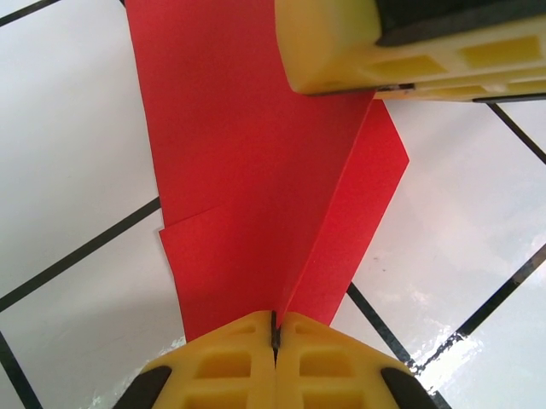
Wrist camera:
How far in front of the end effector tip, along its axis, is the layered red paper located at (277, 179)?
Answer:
Approx. 0.045 metres.
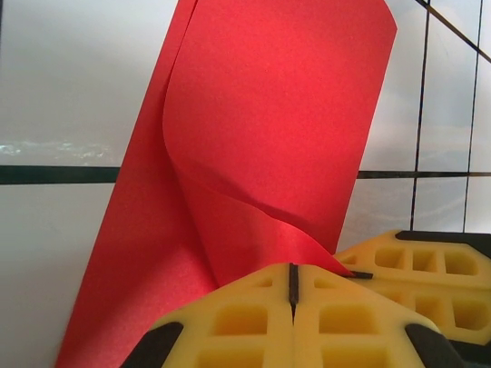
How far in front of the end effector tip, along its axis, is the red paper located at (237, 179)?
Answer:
Approx. 0.031 metres.
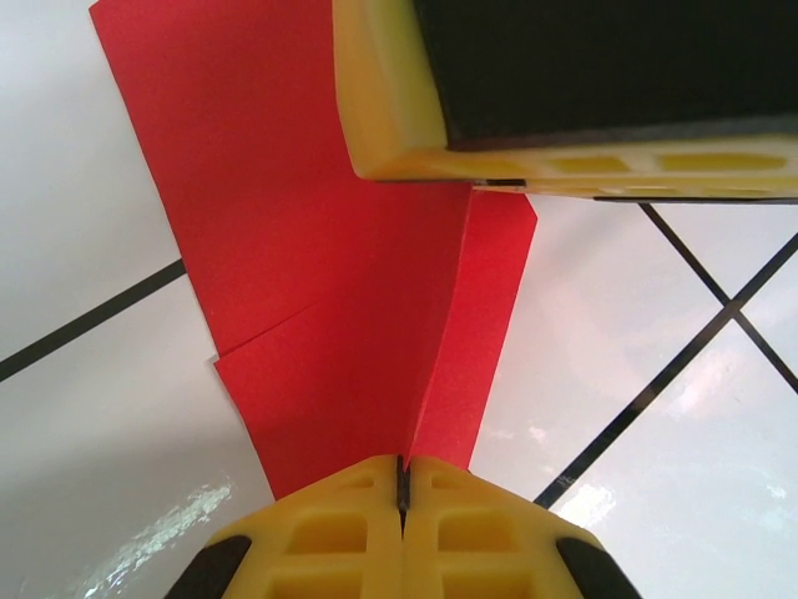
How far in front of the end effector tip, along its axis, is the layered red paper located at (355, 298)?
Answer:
Approx. 0.043 metres.
